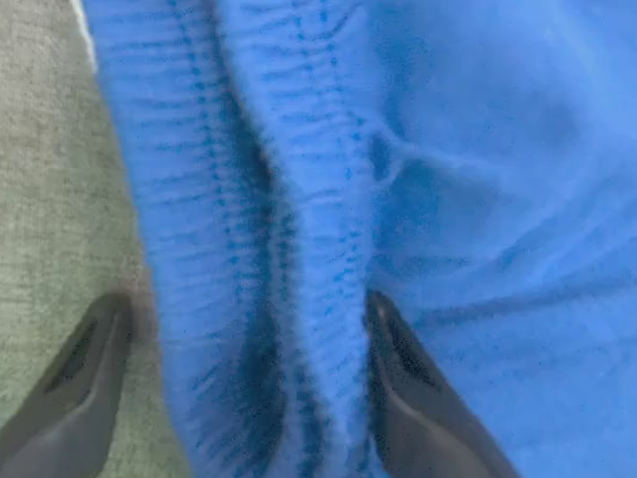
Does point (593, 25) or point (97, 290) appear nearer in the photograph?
point (97, 290)

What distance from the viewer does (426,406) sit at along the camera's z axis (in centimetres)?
8.4

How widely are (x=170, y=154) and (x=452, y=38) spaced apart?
4.8cm

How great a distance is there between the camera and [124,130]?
85mm

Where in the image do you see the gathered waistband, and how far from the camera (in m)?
(233, 160), 0.091 m

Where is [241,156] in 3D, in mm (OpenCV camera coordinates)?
(-12, -13, 91)

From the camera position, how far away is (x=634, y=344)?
0.12 m

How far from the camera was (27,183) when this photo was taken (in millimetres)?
84

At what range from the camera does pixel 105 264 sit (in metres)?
0.09

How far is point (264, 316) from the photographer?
9.4 cm

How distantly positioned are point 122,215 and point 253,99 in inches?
1.07

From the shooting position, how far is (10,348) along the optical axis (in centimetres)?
8.3

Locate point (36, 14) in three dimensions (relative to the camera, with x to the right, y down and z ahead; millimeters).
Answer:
(-44, -35, 86)

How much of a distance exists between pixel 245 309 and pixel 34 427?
37 mm

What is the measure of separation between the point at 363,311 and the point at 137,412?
4.1 centimetres

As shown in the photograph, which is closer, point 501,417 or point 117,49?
point 117,49

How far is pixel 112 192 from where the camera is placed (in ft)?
0.29
